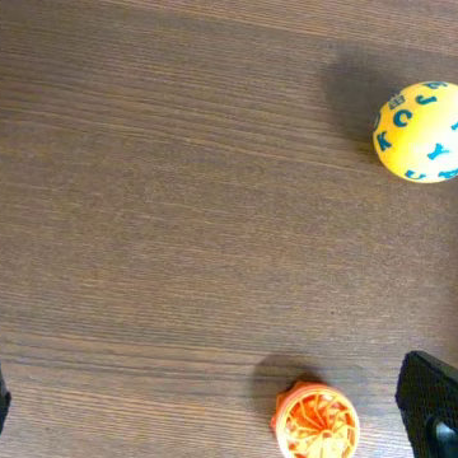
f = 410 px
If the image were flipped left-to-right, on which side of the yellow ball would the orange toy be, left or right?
right

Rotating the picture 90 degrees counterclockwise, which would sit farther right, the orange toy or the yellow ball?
the orange toy

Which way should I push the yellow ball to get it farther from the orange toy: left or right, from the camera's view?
right

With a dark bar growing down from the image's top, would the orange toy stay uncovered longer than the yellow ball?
yes

